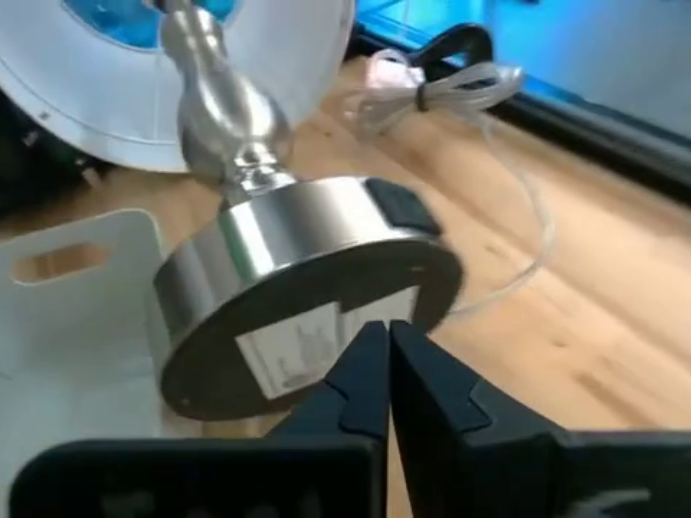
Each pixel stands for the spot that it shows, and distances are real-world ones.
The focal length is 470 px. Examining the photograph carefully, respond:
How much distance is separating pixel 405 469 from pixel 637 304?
0.704 ft

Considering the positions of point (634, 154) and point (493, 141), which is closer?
point (634, 154)

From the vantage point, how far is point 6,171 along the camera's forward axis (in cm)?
40.4

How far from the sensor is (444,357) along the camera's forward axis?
8.3cm

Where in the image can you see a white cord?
(454,87)

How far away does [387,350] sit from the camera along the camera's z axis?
8.7cm

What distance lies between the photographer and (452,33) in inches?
17.20

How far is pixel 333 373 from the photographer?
0.249ft

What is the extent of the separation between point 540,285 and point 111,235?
0.242 metres

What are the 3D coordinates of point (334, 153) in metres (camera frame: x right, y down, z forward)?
(-0.009, -0.088, 0.391)

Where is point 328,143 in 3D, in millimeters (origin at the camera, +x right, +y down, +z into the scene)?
(-14, -100, 402)

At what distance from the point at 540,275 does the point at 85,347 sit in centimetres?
28.0

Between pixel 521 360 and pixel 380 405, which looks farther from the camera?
pixel 521 360

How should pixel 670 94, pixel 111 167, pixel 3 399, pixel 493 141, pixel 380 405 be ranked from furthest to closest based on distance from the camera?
pixel 670 94, pixel 111 167, pixel 493 141, pixel 3 399, pixel 380 405

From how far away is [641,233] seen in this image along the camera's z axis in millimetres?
276

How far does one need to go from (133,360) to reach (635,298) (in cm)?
28.7

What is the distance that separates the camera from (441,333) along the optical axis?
0.254 m

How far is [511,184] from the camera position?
327 millimetres
